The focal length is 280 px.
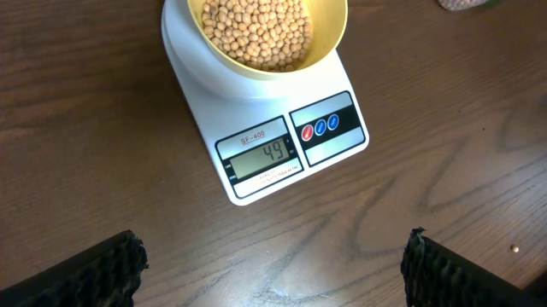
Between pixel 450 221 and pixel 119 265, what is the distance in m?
0.337

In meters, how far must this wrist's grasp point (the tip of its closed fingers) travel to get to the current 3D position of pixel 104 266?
0.051

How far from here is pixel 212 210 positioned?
0.253 metres

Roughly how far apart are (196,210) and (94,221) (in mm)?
82

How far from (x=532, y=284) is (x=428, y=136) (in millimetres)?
219

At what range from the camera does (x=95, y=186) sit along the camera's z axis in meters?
0.233

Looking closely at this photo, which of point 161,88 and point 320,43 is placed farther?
point 161,88

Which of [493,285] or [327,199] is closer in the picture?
[493,285]

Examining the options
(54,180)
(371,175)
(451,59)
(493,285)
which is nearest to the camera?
(493,285)

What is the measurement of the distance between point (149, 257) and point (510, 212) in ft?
1.330

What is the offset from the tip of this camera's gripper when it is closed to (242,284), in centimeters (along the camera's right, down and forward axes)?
(-3.0, 8.6, 15.7)

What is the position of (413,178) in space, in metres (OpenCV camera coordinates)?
(0.152, 0.028, 0.306)

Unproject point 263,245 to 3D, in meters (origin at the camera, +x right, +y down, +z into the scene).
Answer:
(-0.012, 0.086, 0.260)

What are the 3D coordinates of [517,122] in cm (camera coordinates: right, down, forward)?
(30.8, -4.0, 35.1)

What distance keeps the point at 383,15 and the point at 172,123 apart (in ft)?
0.869

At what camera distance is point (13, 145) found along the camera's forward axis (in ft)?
0.729

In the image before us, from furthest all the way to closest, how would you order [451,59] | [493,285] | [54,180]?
[451,59] → [54,180] → [493,285]

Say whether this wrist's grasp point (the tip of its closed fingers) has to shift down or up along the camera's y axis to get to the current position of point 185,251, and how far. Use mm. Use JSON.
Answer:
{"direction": "down", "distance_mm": 53}

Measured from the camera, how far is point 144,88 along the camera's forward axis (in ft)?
0.822

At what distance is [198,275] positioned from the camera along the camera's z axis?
0.801 ft

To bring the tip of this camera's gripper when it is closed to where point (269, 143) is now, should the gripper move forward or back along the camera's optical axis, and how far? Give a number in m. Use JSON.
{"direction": "forward", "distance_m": 0.156}

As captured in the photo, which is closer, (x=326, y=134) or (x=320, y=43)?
(x=320, y=43)

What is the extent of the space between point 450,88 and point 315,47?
0.662ft

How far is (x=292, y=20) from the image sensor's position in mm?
242

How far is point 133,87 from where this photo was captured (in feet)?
0.815

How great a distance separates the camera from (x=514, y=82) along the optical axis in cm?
35.7

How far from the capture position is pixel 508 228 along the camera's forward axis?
330mm
